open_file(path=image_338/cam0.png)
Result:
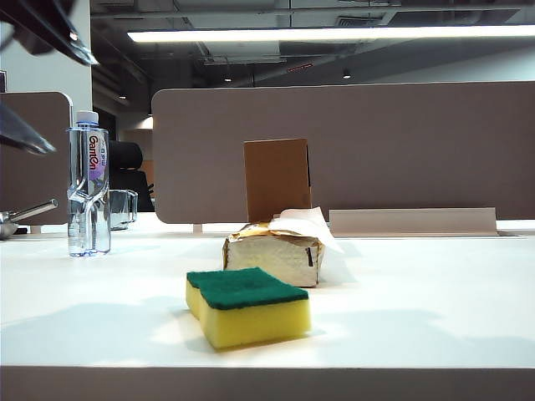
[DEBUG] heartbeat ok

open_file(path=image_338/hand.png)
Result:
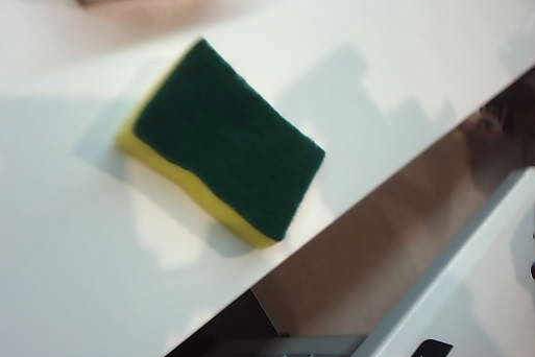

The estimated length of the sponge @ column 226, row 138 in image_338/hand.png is 102 mm.
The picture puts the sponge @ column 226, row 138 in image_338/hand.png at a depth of 256 mm.
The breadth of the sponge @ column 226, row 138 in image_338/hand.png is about 70 mm.
